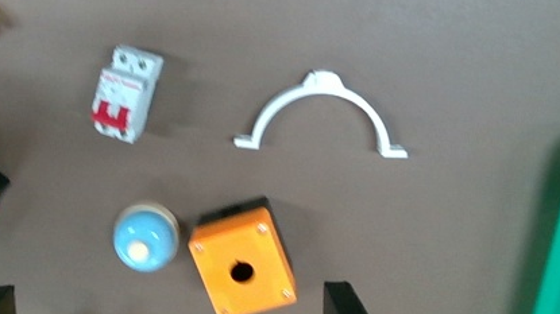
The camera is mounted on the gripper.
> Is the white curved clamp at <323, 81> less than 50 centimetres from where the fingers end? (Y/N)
Y
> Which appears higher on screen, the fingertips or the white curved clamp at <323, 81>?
the white curved clamp at <323, 81>
